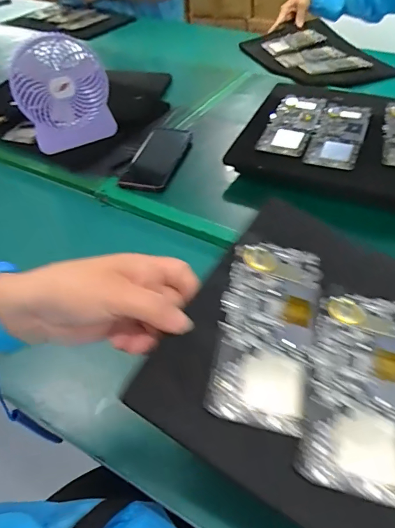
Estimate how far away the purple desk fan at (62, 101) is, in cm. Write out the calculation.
Edges: (39, 34), (77, 147)
Physical span ≈ 18.9 cm
Span in the image = √((77 − 39)² + (147 − 34)²) = 119 px
Focal length ≈ 410 px
Distance from the camera = focal length × physical span / span in the image = 410 × 18.9 / 119 = 65.1 cm
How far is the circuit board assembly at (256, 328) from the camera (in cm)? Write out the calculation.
Edges: (281, 247), (251, 426)
Physical span ≈ 14.2 cm
Span in the image = √((281 − 251)² + (426 − 247)²) = 181 px
Distance from the camera = focal length × physical span / span in the image = 410 × 14.2 / 181 = 32.2 cm
